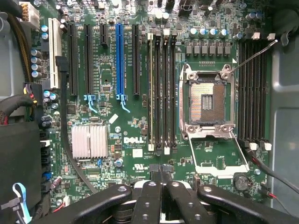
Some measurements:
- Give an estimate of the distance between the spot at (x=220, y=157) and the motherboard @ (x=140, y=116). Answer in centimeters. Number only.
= 12.6
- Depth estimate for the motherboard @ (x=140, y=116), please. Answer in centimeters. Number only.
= 24.9
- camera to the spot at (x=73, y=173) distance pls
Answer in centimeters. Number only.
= 25.1
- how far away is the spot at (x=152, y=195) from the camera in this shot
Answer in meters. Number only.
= 0.095
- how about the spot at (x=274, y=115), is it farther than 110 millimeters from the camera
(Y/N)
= Y
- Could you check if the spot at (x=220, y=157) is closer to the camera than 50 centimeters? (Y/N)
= Y
